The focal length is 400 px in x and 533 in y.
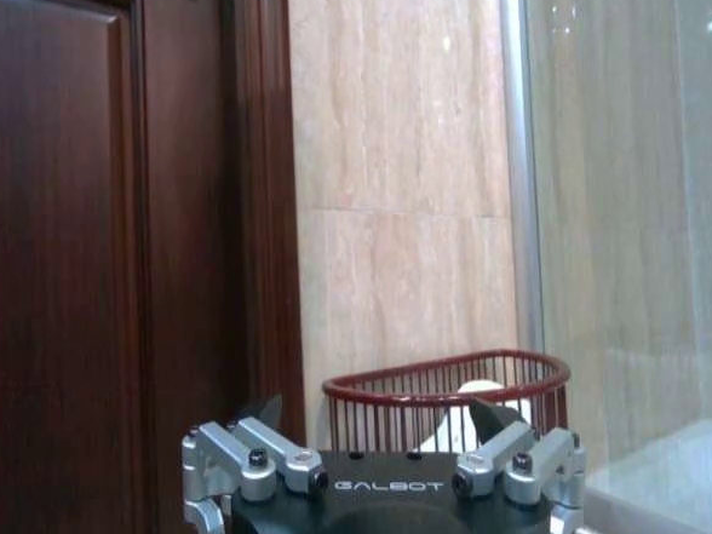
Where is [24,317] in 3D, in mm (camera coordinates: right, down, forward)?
(-436, 50, 516)

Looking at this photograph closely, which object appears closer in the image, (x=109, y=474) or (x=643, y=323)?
(x=109, y=474)

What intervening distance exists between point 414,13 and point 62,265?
65.4 centimetres

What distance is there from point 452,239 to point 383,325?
199 mm

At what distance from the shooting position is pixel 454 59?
0.79 metres

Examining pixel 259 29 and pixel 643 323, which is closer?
pixel 259 29

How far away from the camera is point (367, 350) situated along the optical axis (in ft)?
2.11

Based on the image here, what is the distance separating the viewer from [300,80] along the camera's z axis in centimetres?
61.9

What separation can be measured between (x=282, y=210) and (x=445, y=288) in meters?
0.33

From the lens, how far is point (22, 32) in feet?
1.74

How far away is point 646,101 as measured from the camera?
663 mm

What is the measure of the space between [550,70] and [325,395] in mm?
665

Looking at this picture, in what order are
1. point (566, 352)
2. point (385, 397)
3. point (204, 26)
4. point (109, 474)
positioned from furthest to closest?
point (566, 352) > point (204, 26) > point (109, 474) > point (385, 397)

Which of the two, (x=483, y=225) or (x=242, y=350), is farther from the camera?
(x=483, y=225)

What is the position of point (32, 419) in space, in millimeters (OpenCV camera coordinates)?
(-426, 150, 513)

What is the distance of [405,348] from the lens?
67.8cm

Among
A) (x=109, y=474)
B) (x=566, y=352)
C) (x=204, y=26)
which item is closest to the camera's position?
(x=109, y=474)

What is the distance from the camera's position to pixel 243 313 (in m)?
0.57

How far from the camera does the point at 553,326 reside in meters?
0.80

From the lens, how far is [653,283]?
25.76 inches

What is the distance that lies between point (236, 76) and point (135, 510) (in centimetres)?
49.5

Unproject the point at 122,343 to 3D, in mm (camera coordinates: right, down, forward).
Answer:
(-337, 83, 567)

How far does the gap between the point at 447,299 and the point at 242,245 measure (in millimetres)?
376
